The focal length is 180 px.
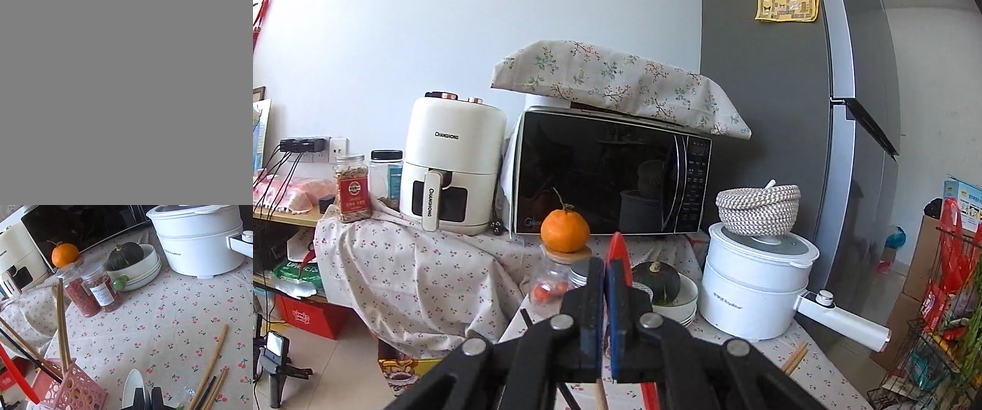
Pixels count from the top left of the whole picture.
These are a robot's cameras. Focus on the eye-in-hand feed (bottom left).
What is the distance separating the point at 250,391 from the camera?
0.594 feet

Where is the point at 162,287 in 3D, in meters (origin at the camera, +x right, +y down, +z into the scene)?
(0.091, -0.053, 0.450)

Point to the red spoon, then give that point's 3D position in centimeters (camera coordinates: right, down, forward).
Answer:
(1, 352), at (-15.6, 4.4, 17.8)

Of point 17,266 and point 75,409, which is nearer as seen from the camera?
point 75,409

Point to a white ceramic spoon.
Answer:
[133, 386]

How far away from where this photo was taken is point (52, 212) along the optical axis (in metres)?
0.504

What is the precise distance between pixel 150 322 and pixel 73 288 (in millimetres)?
206

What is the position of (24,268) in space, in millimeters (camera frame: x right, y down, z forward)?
(-407, -175, 629)

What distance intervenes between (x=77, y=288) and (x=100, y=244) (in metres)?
0.281

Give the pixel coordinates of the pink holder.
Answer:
[78, 398]

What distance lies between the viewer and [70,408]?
0.681 ft

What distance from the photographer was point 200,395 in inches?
8.33

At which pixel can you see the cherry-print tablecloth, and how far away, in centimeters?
[250,316], 27.5 centimeters

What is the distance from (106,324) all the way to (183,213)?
11.82 inches

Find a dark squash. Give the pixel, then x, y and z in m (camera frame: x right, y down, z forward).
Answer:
(130, 258), at (0.007, -0.129, 0.461)

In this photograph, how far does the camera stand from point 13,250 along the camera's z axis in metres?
0.585

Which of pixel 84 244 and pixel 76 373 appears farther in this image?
pixel 84 244

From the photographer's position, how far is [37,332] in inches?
27.58

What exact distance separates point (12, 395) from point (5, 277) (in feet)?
2.540

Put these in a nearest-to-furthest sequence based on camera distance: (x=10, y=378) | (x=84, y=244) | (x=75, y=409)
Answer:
1. (x=75, y=409)
2. (x=84, y=244)
3. (x=10, y=378)

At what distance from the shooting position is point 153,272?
1.517 ft

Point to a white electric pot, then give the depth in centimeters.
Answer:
(199, 238), 33.7 centimeters

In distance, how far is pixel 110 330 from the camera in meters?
0.404
